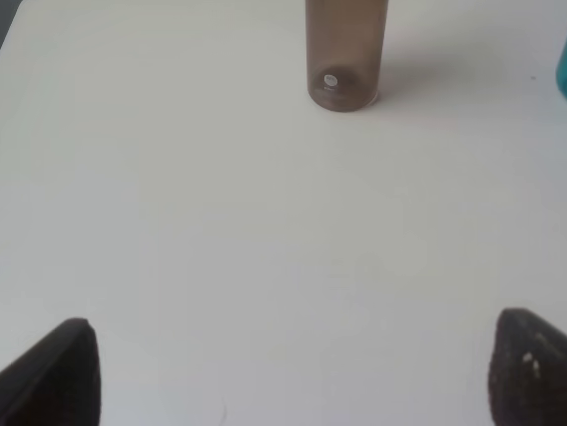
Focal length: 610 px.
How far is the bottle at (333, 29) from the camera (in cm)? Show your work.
Actual size ≈ 5.8 cm
Edge pixels: (305, 29), (384, 29)
Size in the image = 384 − 305 = 79 px
Depth = focal length × actual size / size in the image = 610 × 5.8 / 79 = 44.8 cm
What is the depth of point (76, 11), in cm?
59.9
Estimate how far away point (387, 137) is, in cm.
47.8
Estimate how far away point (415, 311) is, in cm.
38.2
